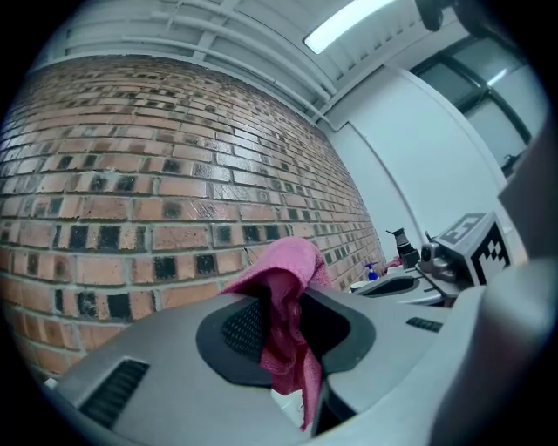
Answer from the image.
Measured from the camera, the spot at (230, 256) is 280mm away.
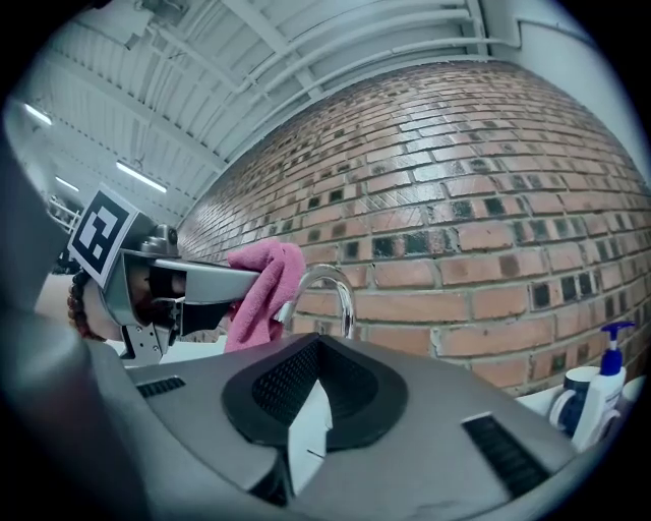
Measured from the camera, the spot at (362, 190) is 386mm away.
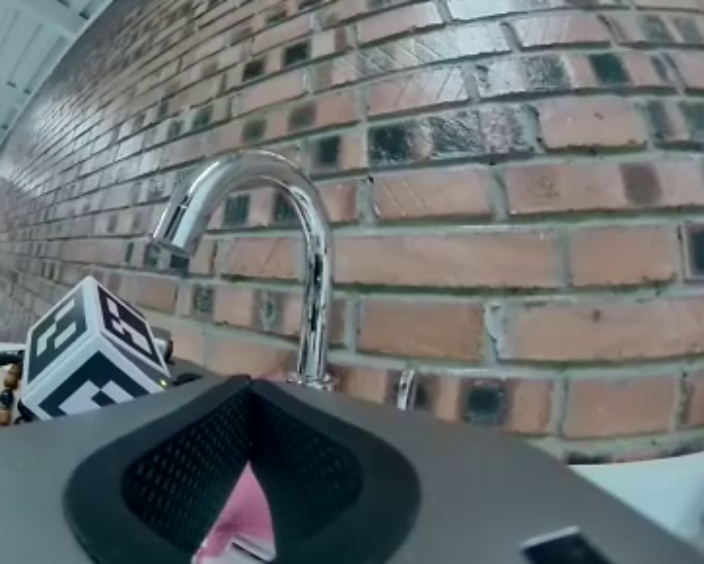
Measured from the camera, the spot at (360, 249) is 302mm away.
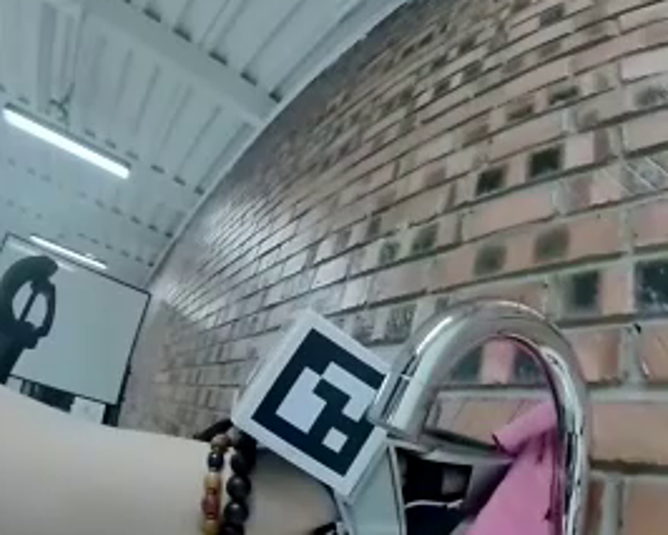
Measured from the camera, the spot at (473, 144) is 533mm away.
